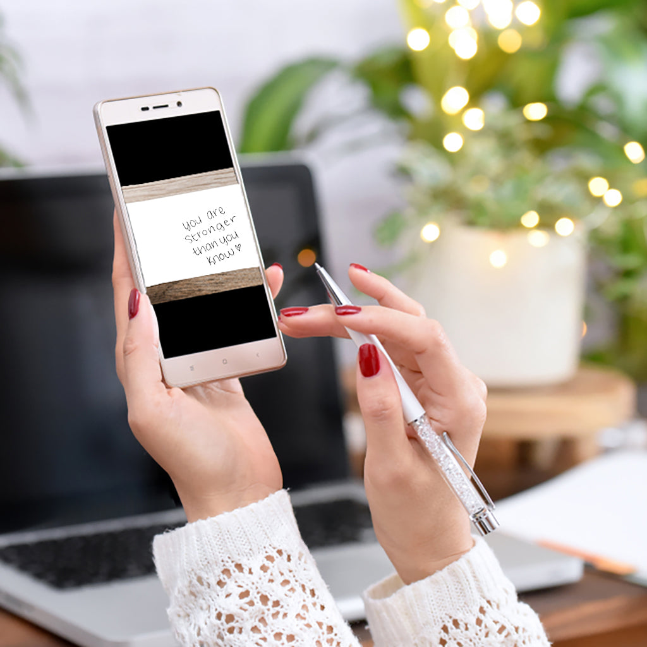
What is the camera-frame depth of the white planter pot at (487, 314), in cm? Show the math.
Edges: (409, 291), (585, 291)
Physical size parallel to the image plane ~ 12.6 cm
Size in the image = 585 - 409 = 176 px
Focal length ~ 1860 px
Depth = focal length * physical size / size in the image = 1860 * 12.6 / 176 = 133.2 cm
